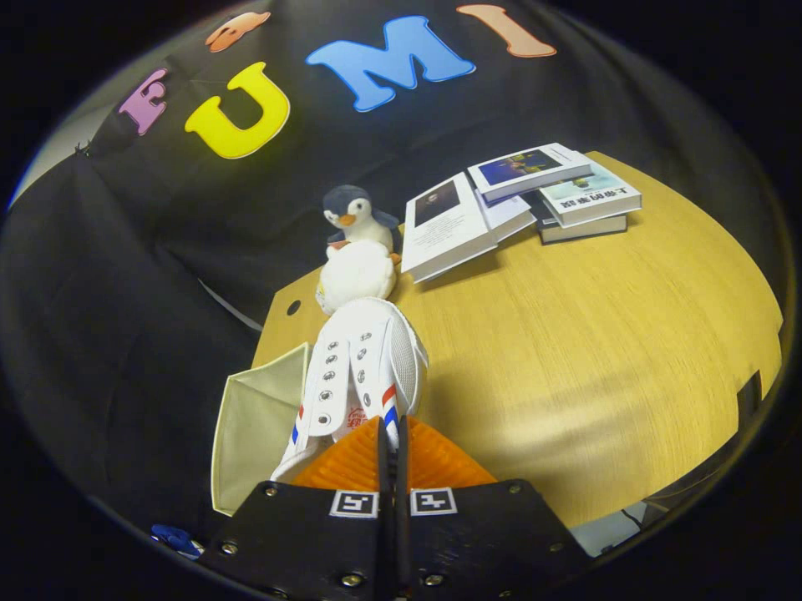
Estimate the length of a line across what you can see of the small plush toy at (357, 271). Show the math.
True size ≈ 15.1 cm
Edges: (318, 284), (392, 261)
Apparent size = √((392 - 318)² + (284 - 261)²) = 77 px
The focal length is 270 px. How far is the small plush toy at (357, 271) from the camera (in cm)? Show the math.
Distance from the camera = focal length · true size / apparent size = 270 · 15.1 / 77 = 52.9 cm
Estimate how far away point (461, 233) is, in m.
0.419
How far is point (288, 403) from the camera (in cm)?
43.1
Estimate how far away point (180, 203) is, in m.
0.638
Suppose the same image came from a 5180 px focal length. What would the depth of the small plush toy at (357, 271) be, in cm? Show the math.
Distance from the camera = focal length · true size / apparent size = 5180 · 15.1 / 77 = 1015.8 cm
